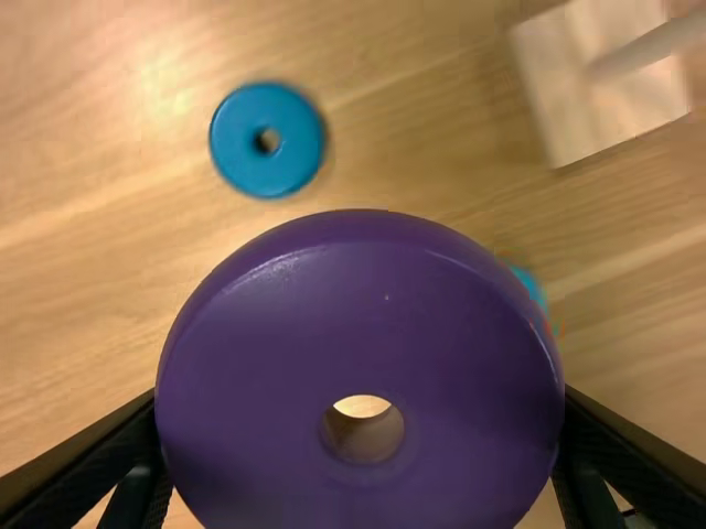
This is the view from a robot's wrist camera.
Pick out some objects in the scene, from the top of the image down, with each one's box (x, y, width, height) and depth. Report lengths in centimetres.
blue ring: [210, 82, 115, 116], 24.4 cm
blue ring: [510, 266, 38, 49], 26.4 cm

